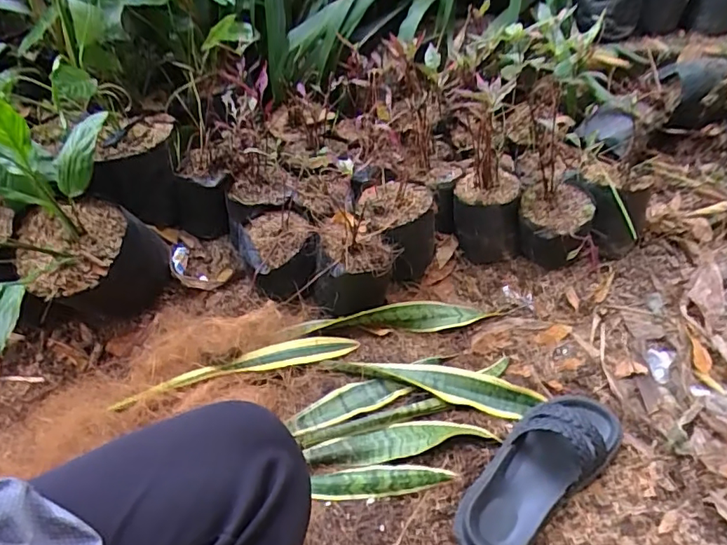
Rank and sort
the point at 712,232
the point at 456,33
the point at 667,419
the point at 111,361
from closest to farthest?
the point at 667,419, the point at 111,361, the point at 712,232, the point at 456,33

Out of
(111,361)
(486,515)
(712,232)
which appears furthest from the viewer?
(712,232)

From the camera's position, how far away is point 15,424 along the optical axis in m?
0.67

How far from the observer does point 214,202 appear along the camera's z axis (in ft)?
2.81

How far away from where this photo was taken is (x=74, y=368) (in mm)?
745

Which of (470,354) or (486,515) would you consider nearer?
(486,515)

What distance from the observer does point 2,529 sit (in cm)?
31.7

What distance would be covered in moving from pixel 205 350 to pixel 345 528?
0.936ft

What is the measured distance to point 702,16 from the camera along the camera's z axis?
100.2cm

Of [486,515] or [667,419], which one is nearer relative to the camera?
[486,515]

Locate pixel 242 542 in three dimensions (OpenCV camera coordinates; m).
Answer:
(-0.088, 0.196, 0.382)

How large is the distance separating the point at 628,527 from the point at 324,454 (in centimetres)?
35.2

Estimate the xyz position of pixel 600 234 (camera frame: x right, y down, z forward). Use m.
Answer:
(0.376, -0.061, 0.833)

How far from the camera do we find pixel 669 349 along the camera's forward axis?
0.73 meters

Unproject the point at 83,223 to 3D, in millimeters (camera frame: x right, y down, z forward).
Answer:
(-376, -66, 705)

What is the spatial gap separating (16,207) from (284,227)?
361 mm

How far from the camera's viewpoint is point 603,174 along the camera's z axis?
0.82 meters

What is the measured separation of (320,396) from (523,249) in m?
0.38

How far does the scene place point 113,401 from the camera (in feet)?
2.16

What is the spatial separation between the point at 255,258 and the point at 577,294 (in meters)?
0.48

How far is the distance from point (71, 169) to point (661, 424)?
0.79 meters

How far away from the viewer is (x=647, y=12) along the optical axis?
967 millimetres
